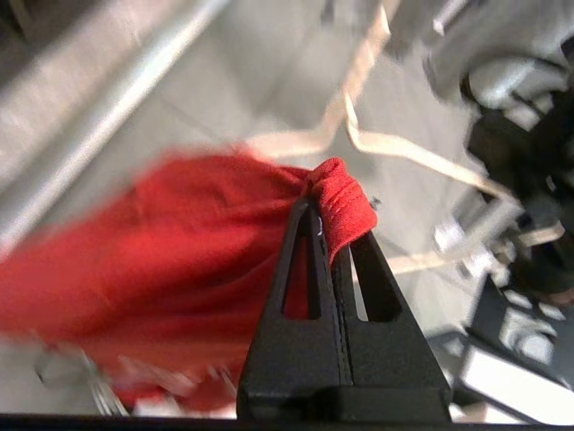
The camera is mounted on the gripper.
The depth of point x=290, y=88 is 1.33m.
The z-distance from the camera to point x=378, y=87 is 1.45m.
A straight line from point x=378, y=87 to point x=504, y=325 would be 1.10m long.
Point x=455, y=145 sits 1.45m from the camera.
